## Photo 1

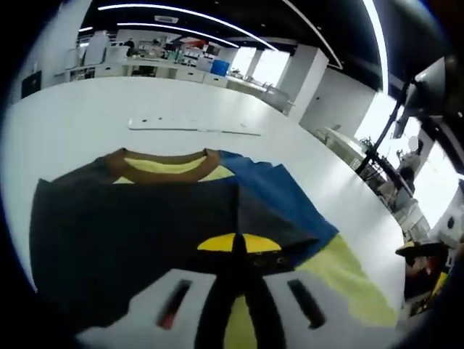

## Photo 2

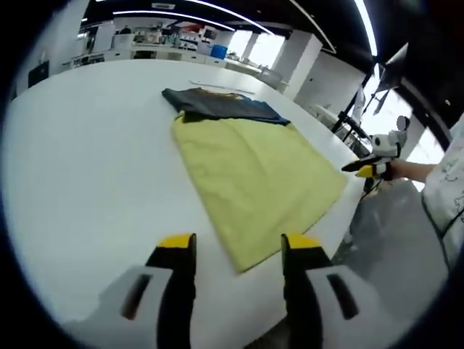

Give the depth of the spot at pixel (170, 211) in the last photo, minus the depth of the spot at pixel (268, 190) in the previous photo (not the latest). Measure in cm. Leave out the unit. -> -5.7
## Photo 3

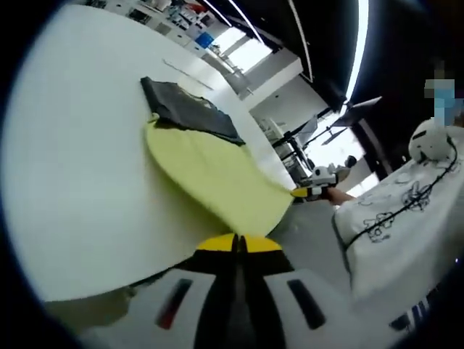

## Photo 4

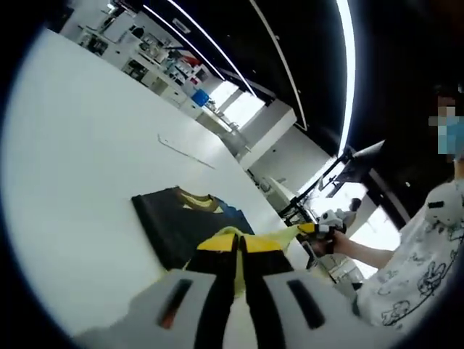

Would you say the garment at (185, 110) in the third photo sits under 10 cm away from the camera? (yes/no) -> No
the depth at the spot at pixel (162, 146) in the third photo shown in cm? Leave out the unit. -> 20.7
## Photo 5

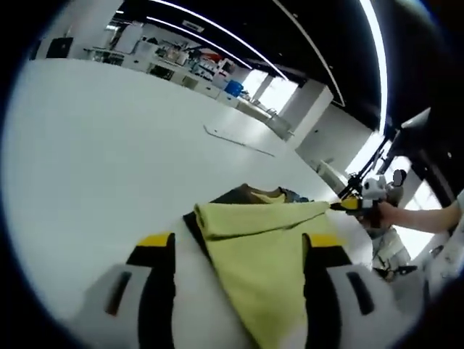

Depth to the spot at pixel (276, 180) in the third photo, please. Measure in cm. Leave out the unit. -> 63.0
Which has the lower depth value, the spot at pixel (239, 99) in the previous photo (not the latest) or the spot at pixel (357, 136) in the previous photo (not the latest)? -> spot at pixel (357, 136) in the previous photo (not the latest)
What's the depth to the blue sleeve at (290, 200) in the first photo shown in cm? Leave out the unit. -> 19.5
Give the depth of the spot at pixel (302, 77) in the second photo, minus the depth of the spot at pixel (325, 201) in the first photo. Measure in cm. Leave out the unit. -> 351.7
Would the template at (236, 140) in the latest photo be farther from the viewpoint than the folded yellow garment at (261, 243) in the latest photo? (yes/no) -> Yes
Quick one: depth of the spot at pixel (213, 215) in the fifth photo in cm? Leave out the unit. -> 15.6
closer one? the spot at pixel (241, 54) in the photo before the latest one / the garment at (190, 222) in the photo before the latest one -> garment at (190, 222) in the photo before the latest one
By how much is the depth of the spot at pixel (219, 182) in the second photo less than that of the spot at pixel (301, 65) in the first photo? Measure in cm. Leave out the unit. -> 307.4
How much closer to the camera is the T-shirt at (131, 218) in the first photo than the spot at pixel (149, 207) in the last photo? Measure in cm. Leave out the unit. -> 4.0
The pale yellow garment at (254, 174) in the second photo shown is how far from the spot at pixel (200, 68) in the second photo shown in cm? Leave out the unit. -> 77.4
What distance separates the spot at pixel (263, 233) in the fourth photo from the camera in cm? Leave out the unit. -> 51.9
